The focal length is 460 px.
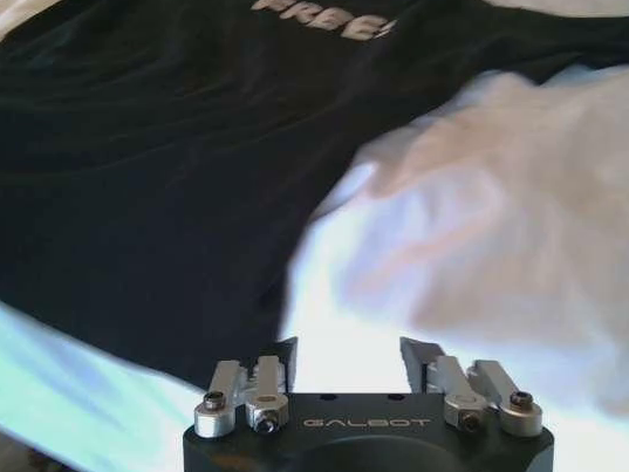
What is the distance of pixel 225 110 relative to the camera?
0.346 metres

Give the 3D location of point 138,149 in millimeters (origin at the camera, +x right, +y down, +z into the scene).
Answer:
(-121, -60, 320)

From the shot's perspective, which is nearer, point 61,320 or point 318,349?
point 318,349

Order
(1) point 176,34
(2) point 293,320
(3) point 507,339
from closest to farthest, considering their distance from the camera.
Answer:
(3) point 507,339, (2) point 293,320, (1) point 176,34

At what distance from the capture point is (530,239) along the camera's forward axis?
243 millimetres

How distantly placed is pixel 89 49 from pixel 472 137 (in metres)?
0.343

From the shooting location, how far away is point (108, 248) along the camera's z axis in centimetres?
29.1

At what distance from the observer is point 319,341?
25.3cm

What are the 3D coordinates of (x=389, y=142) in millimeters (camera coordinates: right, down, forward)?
(53, -66, 323)

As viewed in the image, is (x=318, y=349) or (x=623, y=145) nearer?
(x=318, y=349)

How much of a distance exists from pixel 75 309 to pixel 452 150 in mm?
266

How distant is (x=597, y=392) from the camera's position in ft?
0.699

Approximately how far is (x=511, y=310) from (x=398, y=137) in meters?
0.154

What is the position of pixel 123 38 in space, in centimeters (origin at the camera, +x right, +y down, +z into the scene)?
(-17.7, -18.4, 43.2)

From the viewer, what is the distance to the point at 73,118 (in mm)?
344

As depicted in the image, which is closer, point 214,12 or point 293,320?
point 293,320

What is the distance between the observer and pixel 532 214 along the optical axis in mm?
252

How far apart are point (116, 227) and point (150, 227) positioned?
0.023 meters

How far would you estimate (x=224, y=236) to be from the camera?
282 mm

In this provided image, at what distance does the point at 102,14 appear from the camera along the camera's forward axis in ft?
1.555

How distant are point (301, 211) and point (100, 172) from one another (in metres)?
0.141

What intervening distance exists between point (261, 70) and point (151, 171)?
0.460ft

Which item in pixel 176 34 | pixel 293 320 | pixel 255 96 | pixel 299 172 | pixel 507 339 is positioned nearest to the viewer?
pixel 507 339
